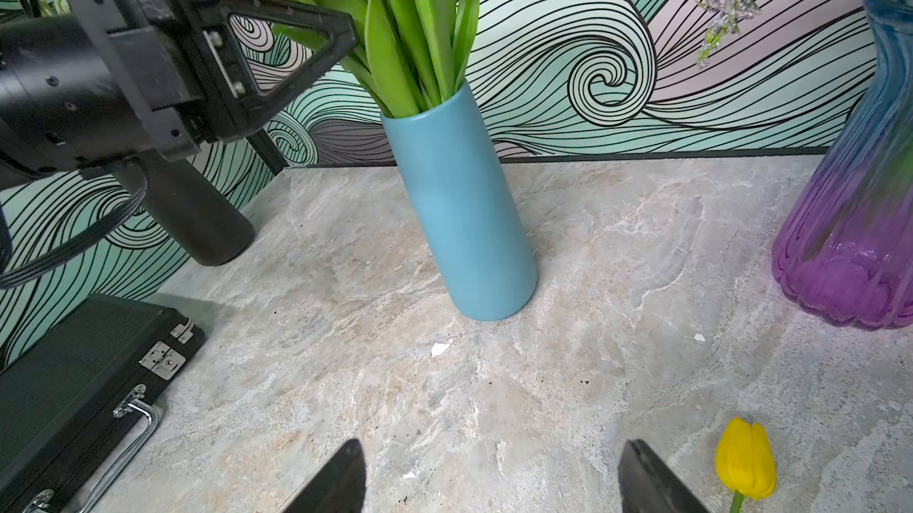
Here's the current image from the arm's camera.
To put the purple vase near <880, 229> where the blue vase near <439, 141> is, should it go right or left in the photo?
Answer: Left.
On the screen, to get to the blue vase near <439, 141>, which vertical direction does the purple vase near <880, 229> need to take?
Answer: Up.
